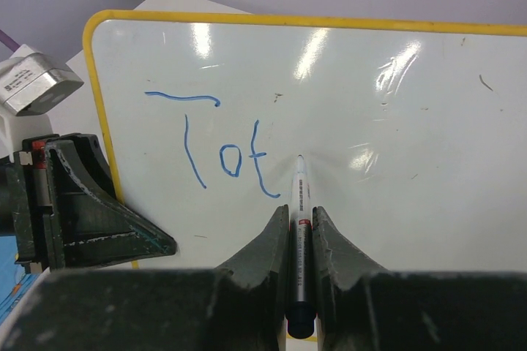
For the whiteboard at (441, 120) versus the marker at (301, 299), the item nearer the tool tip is the marker.
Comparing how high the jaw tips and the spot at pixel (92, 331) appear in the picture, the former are higher.
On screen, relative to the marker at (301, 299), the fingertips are higher.
